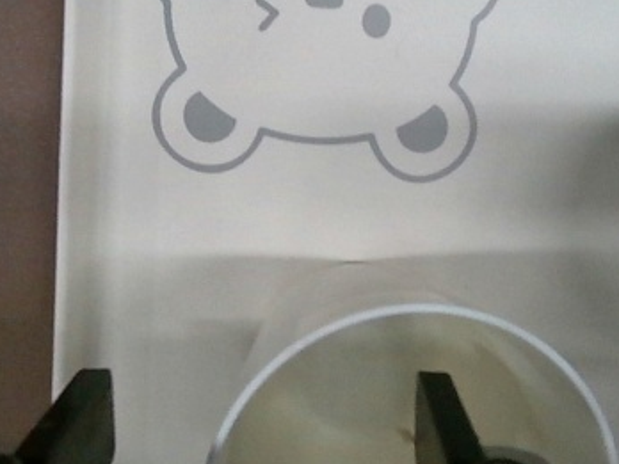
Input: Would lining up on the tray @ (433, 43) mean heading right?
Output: Yes.
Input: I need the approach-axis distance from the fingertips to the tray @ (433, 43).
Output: 4.4 centimetres.
